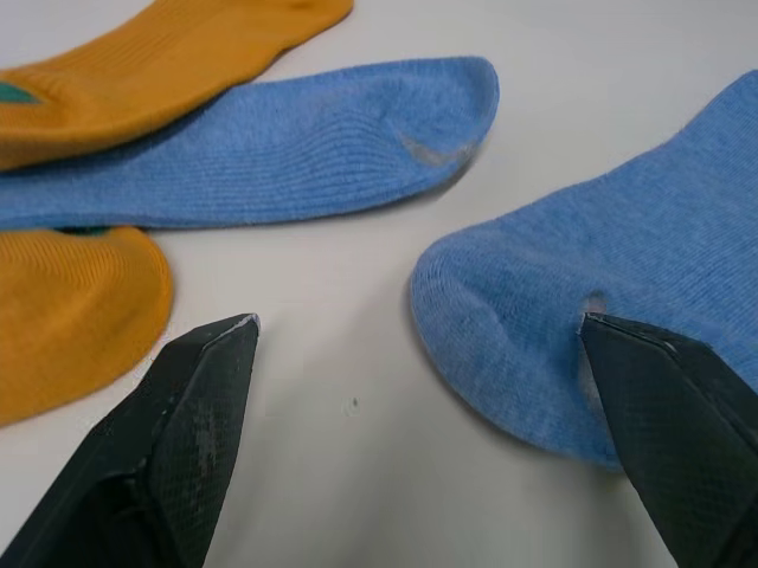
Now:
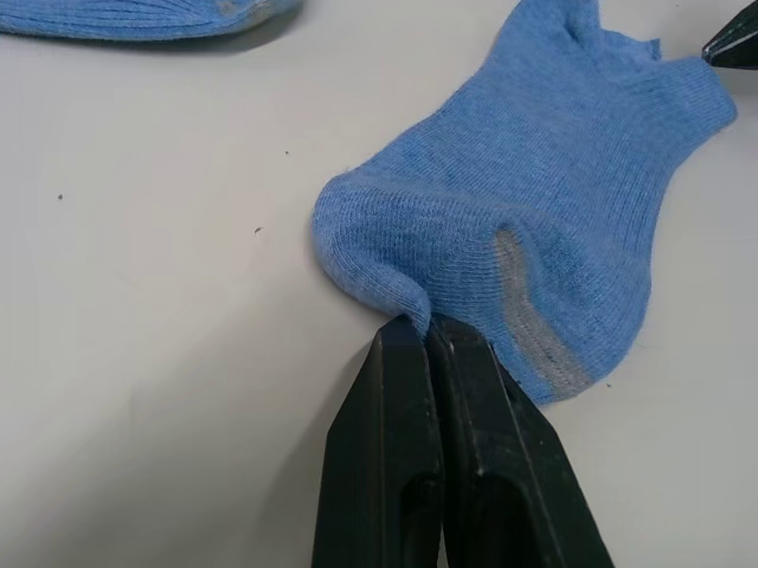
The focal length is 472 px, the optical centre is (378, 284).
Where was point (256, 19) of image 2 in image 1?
[461, 163]
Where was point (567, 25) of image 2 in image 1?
out of view
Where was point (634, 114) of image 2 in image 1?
out of view
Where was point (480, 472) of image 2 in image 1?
on the gripper
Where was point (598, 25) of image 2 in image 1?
out of view
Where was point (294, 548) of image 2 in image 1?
out of view
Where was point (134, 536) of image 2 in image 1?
out of view
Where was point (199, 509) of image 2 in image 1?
out of view
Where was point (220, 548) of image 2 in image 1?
out of view
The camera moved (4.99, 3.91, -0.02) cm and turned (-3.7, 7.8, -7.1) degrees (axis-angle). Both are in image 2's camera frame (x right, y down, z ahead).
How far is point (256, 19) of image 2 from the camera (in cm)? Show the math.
In image 1: (461, 163)
Lens distortion: small
Without the rotation = (461, 163) rotated by (3.7, -7.8, 7.1) degrees = (413, 140)
Parallax in x = 413 - 256 = 157 px
Pixels from centre = 413 - 378 = 35 px
Depth = (focal length * move right - pixels from centre * move ahead) / parallax = (472 * 4.99 - 35 * (-0.02)) / 157 = (2355.28 - (-0.7)) / 157 = 2355.98 / 157 = 15.0 cm
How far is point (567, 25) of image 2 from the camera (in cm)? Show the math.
In image 1: out of view, so can't triangulate
Depth by eye ~ 17.9 cm
